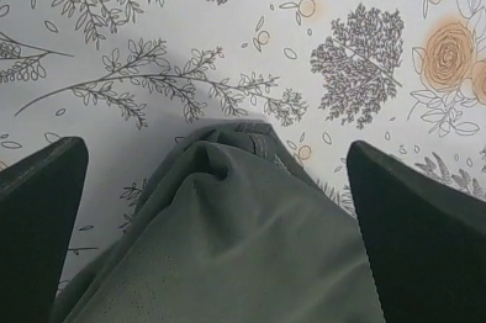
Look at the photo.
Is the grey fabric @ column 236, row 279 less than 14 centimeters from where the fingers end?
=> yes
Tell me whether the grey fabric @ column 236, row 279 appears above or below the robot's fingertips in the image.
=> below
